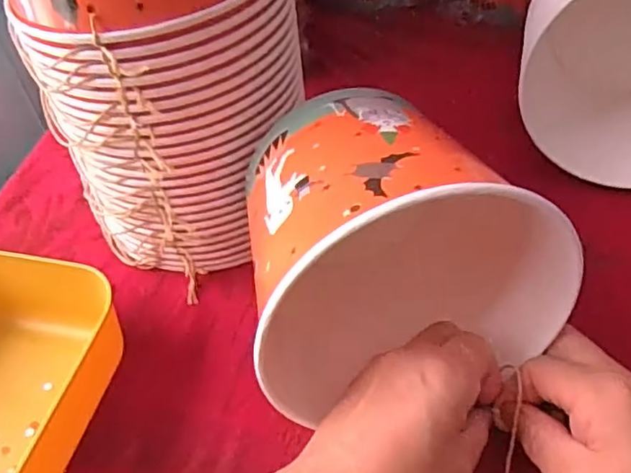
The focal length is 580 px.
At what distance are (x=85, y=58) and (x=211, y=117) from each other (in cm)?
7.6

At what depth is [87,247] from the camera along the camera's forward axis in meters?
0.450

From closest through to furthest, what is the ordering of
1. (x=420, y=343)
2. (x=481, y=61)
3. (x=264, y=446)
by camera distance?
(x=420, y=343) → (x=264, y=446) → (x=481, y=61)

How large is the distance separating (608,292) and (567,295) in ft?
0.439

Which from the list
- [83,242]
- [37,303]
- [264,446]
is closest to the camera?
[264,446]

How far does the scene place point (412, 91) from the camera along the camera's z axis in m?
0.561

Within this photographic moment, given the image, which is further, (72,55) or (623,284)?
(623,284)

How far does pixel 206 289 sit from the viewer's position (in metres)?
0.411

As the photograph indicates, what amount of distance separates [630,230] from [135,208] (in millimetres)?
350

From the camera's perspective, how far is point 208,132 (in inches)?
13.68

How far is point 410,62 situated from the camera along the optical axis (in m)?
0.592

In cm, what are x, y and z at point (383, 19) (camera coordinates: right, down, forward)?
(7.6, -24.4, 65.4)

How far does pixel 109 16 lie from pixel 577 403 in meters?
0.289

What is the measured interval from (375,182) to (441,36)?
428mm

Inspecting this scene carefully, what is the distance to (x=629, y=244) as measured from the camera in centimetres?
41.8

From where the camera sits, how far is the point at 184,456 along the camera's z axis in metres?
0.333

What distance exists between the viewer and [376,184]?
0.249m

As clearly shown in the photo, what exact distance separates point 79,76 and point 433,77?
362mm

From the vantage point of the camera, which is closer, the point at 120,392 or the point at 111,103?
the point at 111,103

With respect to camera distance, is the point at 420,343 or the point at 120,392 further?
the point at 120,392

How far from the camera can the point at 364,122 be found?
0.983 feet

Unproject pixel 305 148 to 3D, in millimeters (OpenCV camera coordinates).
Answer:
(-5, -46, 301)

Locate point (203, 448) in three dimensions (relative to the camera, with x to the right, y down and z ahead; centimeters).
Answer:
(-6.5, 12.3, 33.7)
